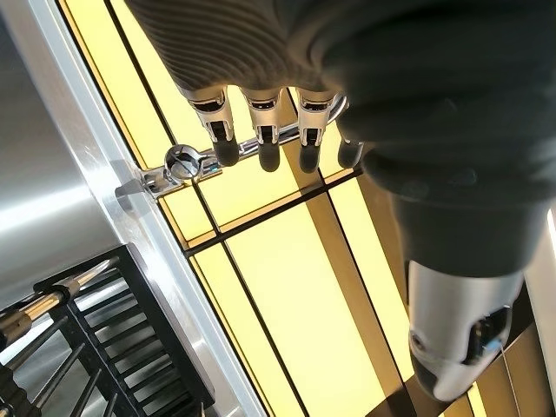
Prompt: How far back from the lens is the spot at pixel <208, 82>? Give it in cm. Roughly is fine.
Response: 9 cm

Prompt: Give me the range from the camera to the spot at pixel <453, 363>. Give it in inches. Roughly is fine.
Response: 3 in

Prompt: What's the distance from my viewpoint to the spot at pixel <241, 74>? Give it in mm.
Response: 80 mm

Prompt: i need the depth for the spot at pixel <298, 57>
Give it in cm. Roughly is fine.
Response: 7 cm

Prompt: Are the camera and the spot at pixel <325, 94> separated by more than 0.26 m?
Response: no

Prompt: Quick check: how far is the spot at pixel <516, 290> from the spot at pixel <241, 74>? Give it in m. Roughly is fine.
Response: 0.09 m

